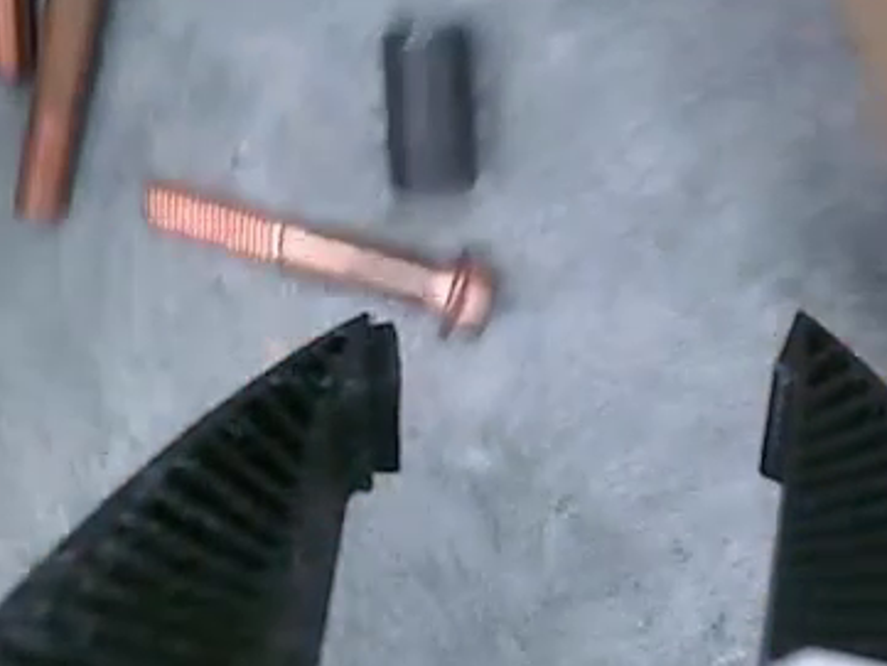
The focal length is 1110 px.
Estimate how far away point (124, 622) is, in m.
0.09
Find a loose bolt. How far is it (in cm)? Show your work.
Pixel: (318, 256)
Edge pixels: (148, 219), (491, 304)
Size in the image = sqrt((491 - 148)^2 + (304 - 219)^2) = 353 px
Actual size: about 7.4 cm
Depth = focal length * actual size / size in the image = 1110 * 7.4 / 353 = 23.3 cm
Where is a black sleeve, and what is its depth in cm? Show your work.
Pixel: (431, 104)
Edge pixels: (427, 25), (432, 192)
Size in the image = sqrt((432 - 427)^2 + (192 - 25)^2) = 167 px
Actual size: about 3.4 cm
Depth = focal length * actual size / size in the image = 1110 * 3.4 / 167 = 22.6 cm
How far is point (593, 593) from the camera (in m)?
0.27
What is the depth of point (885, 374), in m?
0.26
